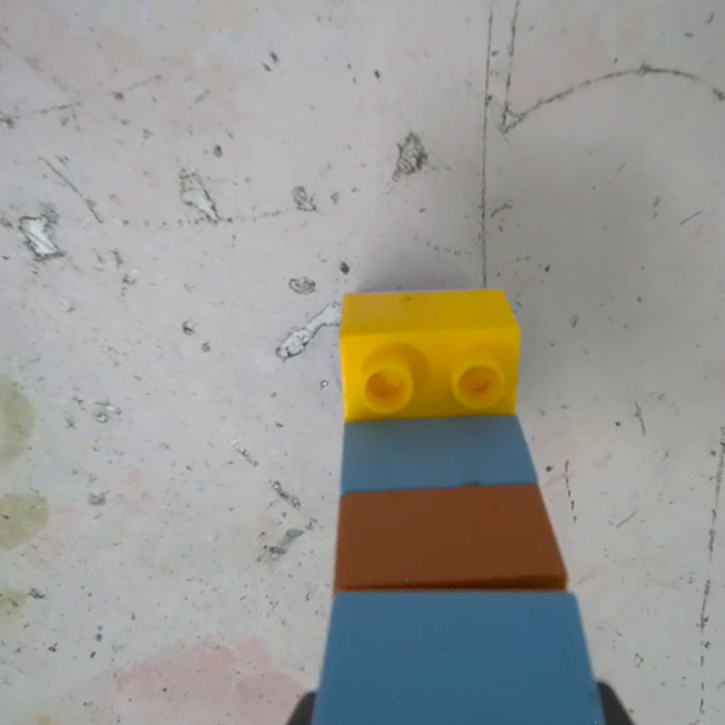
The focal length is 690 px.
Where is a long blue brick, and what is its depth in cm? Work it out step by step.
Pixel: (430, 454)
Opposite edges: (343, 458), (528, 448)
Apparent size = sqrt((528 - 343)^2 + (458 - 448)^2) = 185 px
Real size ≈ 3.1 cm
Depth = focal length * real size / apparent size = 690 * 3.1 / 185 = 11.6 cm
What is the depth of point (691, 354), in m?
0.195
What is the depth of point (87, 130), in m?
0.155
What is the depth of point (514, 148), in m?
0.167
